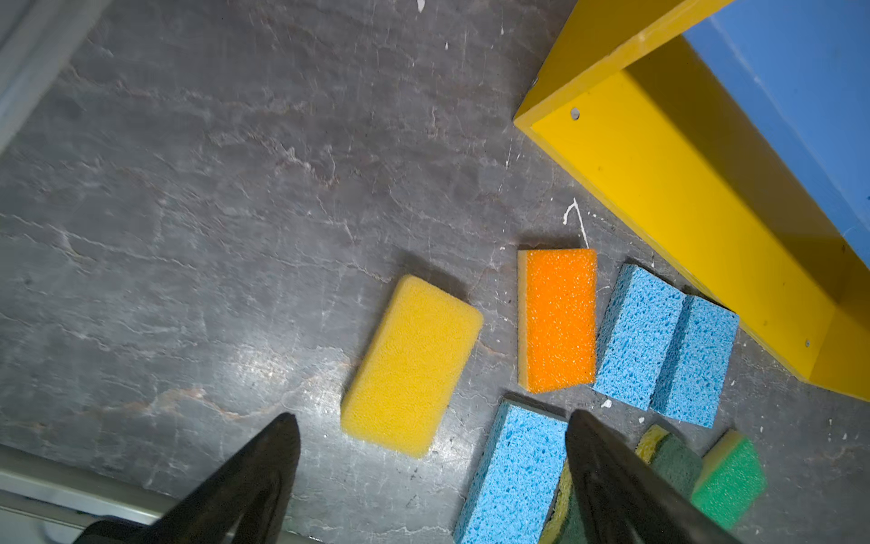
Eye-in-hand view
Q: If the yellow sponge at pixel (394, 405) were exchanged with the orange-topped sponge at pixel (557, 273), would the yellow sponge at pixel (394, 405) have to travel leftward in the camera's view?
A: No
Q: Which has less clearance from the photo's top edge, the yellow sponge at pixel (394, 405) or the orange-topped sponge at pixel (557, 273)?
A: The orange-topped sponge
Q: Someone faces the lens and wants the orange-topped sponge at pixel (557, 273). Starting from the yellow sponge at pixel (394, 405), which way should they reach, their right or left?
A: Left
